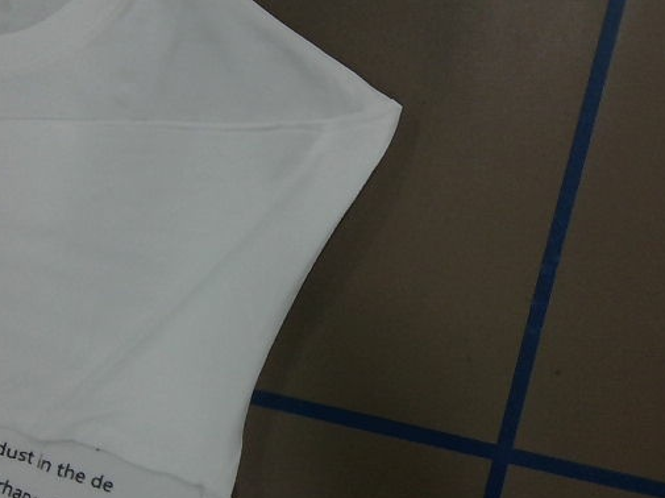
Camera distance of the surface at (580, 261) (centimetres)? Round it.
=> 36 centimetres.
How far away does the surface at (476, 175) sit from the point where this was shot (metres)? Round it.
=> 0.37 metres.
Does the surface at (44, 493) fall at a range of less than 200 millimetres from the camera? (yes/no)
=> No.
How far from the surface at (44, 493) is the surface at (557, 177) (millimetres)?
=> 365 millimetres.
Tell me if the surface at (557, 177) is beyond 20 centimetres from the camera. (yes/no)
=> Yes.
